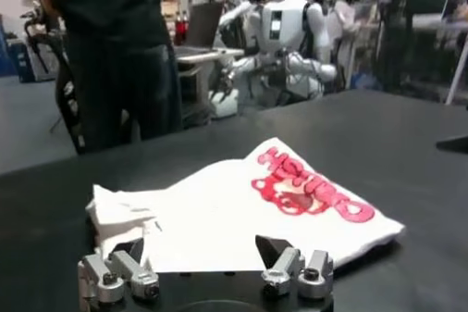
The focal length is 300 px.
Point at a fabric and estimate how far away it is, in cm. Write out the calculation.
Pixel: (126, 78)
Opposite edges: (77, 93), (176, 75)
Span in the image = √((176 − 77)² + (93 − 75)²) = 101 px
Real span ≈ 35.6 cm
Distance = focal length × real span / span in the image = 300 × 35.6 / 101 = 105.7 cm
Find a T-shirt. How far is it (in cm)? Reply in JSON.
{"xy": [128, 21], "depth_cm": 93.0}
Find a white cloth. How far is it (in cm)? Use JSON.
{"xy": [198, 220], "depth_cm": 30.8}
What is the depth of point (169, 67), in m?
1.055
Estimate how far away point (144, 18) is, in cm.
95.1
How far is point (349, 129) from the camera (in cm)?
57.2
